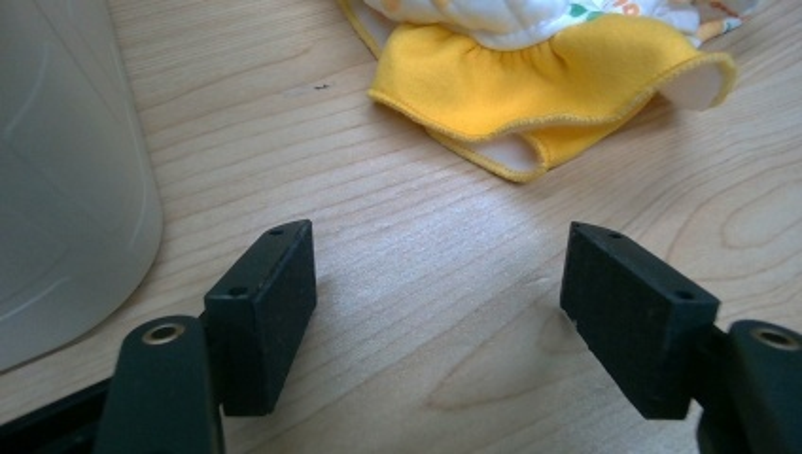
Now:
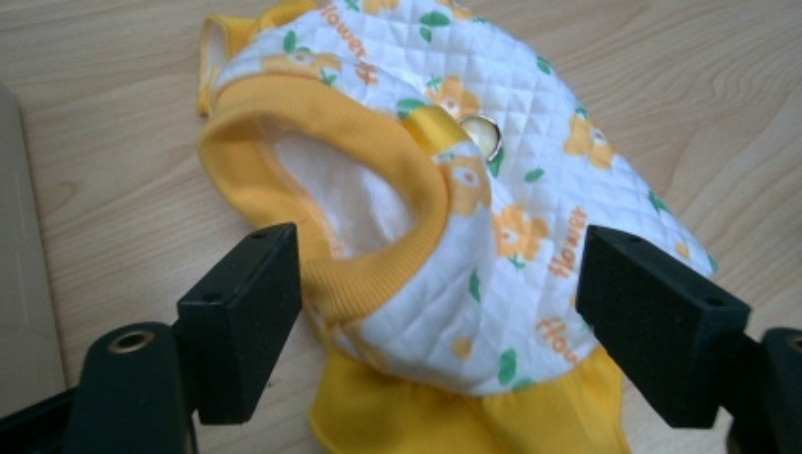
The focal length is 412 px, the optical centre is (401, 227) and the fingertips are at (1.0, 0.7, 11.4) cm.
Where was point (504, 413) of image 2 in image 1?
[581, 38]
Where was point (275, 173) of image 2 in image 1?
out of view
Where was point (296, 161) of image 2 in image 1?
out of view
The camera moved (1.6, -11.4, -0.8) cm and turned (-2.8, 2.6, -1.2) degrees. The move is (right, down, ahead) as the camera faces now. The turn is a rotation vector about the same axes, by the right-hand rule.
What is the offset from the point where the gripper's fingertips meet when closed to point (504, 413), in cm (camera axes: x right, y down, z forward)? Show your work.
In image 1: (581, 38)
Lens distortion: small
With the camera's turn undone = (581, 38) rotated by (2.8, -2.6, 1.2) degrees = (567, 21)
Shift in y = 21 − 413 = -392 px
Pixels from centre = 21 − 227 = -206 px
Depth = (focal length × move down − pixels from centre × move ahead) / shift = (412 × (-11.4) − (-206) × (-0.8)) / (-392) = (-4696.8 − 164.8) / (-392) = -4861.6 / (-392) = 12.4 cm
Right of the camera = (x − centre x) × depth / focal length = (504 − 401) × 12.4 / 412 = 3.1 cm
Down from the camera = (y − centre y) × depth / focal length = (413 − 227) × 12.4 / 412 = 5.6 cm
Offset = (right, down, depth) − fingertips = (3.1, 5.6, 12.4) − (1.0, 0.7, 11.4) = (2.1, 4.9, 1.0) cm
Would the fingertips close on that exact spot? no
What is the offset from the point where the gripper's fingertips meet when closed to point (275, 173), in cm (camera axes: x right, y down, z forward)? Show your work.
In image 1: out of view, so can't triangulate
Estimated depth ≈ 16.7 cm
Right of the camera = (x − centre x) × depth / focal length = (275 − 401) × 16.7 / 412 = -5.1 cm
Down from the camera = (y − centre y) × depth / focal length = (173 − 227) × 16.7 / 412 = -2.2 cm
Offset = (right, down, depth) − fingertips = (-5.1, -2.2, 16.7) − (1.0, 0.7, 11.4) = (-6.1, -2.9, 5.3) cm
Would the fingertips close on that exact spot? no
